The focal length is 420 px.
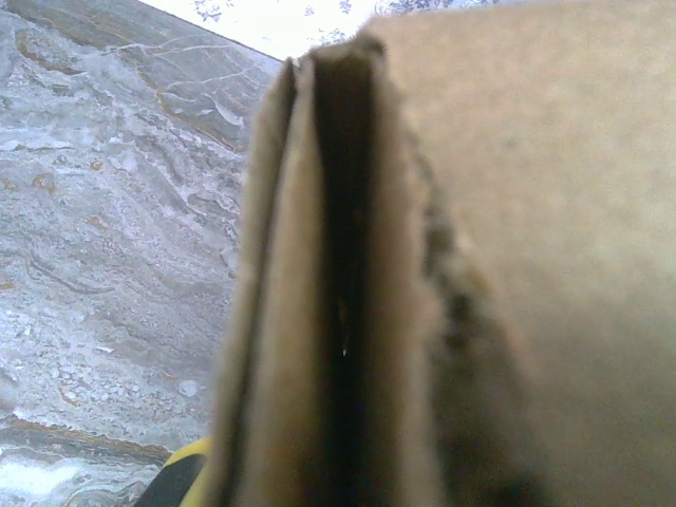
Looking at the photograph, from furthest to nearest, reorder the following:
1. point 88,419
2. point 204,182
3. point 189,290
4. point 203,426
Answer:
point 204,182
point 189,290
point 203,426
point 88,419

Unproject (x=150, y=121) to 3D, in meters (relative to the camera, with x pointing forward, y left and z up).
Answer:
(0.331, 0.155, 0.106)

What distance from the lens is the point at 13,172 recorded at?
0.879 feet

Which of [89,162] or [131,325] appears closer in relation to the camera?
[131,325]

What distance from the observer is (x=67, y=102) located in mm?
307

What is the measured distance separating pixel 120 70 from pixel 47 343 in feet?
0.76

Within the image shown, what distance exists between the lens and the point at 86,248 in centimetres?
26.5

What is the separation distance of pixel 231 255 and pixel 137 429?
12.8 centimetres

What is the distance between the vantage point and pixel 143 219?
0.29m

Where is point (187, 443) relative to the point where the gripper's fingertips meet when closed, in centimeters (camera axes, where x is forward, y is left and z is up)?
(14.6, 9.2, -7.5)

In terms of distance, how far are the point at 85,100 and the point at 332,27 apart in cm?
23.3

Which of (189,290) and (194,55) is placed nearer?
(189,290)

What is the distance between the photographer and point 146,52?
36.2 cm

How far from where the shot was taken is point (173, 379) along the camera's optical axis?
0.25 metres

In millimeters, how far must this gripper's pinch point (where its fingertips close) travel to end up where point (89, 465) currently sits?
198

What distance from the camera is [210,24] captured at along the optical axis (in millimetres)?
406

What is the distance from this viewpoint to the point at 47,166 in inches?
10.99

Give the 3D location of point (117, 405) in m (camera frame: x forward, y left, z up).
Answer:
(0.234, 0.128, -0.086)

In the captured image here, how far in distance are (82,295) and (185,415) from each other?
9.7cm

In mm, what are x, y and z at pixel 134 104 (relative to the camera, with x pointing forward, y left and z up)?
(333, 169, 121)

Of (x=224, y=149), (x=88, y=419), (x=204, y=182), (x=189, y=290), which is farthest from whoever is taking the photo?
(x=224, y=149)

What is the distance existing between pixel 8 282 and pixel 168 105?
18.5 cm

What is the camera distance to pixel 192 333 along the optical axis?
269mm

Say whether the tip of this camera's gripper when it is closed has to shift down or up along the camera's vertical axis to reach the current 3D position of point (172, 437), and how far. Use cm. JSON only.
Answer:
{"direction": "down", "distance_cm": 7.1}

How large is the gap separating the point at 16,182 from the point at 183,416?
18.6cm

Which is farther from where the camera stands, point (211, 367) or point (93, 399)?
point (211, 367)
